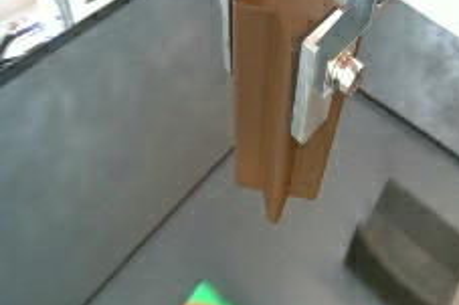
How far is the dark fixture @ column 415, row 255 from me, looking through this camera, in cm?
The distance from the camera to the dark fixture @ column 415, row 255 is 40.4 cm.
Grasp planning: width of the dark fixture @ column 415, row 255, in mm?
The true width of the dark fixture @ column 415, row 255 is 142 mm.
